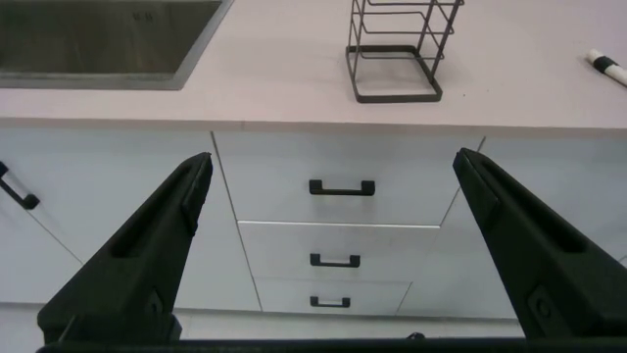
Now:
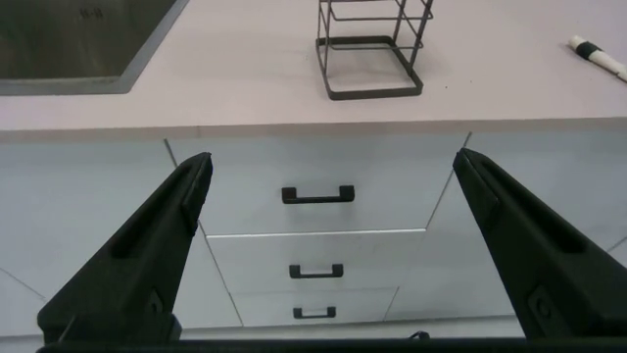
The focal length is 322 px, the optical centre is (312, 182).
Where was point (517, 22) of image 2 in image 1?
[539, 34]
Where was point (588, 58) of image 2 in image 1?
[604, 72]
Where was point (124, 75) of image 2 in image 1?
[178, 72]
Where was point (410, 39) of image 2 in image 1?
[433, 50]
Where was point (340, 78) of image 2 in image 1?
[367, 84]
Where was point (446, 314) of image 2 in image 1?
[456, 313]
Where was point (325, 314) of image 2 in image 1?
[340, 304]
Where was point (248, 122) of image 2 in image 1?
[285, 119]
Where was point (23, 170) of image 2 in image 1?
[90, 153]
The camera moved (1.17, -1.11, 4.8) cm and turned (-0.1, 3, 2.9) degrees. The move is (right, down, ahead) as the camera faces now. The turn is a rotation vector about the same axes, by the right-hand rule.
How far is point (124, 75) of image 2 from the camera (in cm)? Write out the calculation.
Same point in image 1: (178, 72)
Lens distortion: small
Without the rotation = (178, 72) rotated by (0.1, -3, -2.9) degrees = (152, 76)
Parallax in x = 152 - 124 = 28 px
Pixels from centre = 152 - 312 = -160 px
Depth = (focal length * move right - pixels from centre * move ahead) / parallax = (322 * 1.17 - (-160) * 4.8) / 28 = (376.74 - (-768)) / 28 = 1144.74 / 28 = 40.9 cm
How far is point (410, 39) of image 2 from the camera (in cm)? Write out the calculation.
Same point in image 1: (433, 50)
Lens distortion: small
Without the rotation = (433, 50) rotated by (0.1, -3, -2.9) degrees = (408, 46)
Parallax in y = 46 - 39 = 7 px, too small to triangulate
Estimated depth ≈ 51.2 cm
